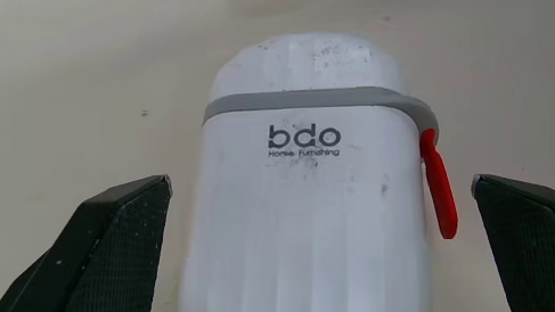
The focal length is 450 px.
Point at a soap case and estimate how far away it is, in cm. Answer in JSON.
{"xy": [310, 246], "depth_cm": 11.6}
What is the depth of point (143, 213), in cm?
9.1
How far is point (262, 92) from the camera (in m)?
0.14
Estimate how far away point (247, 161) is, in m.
0.13
